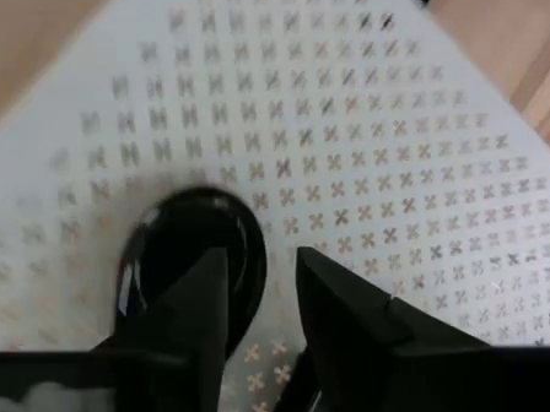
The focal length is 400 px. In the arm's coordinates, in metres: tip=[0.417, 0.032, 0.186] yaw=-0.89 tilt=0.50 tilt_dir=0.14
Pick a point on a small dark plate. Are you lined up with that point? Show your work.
Small dark plate: at (203, 220)
Where the gripper would land: (238, 259)
Offset right in the image ≈ -0.012 m
Offset up in the image ≈ 0.014 m
Image right, in the arm's axes = (cos(yaw), sin(yaw)) = (cos(-0.89), sin(-0.89)) = (0.629, -0.777)
Image up, in the arm's axes = (-sin(yaw), cos(yaw)) = (0.777, 0.629)
Move = offset right × image right + offset up × image up = -0.012 × (0.629, -0.777) + 0.014 × (0.777, 0.629) = (0.003, 0.018) m
New position = tip + move = (0.417, 0.032) + (0.003, 0.018) = (0.420, 0.050) m
Distance to move = √(0.003² + 0.018²) = 0.018 m
Lined up (within 0.02 m)? 0.018 < 0.02, so yes
